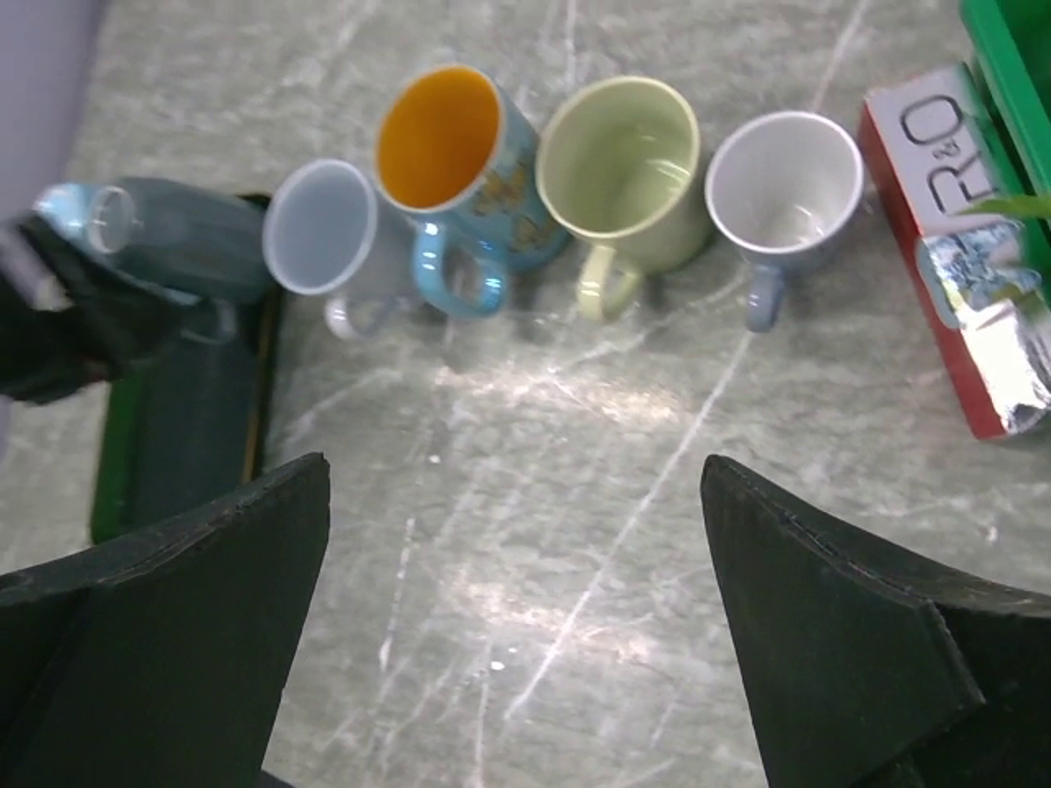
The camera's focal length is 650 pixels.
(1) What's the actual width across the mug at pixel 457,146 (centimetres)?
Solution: 7.4 centimeters
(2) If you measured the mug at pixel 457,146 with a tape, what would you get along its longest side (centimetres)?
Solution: 13.1 centimeters
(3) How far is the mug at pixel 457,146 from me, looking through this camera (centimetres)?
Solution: 38.4 centimeters
